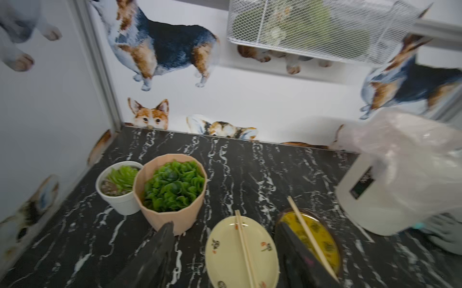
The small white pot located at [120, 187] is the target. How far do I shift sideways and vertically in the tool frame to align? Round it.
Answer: Left by 19 cm, then down by 12 cm.
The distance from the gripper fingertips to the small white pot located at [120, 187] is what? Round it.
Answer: Approx. 28 cm.
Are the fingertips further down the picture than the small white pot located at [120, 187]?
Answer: Yes.
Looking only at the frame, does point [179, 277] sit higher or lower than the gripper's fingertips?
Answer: Lower.
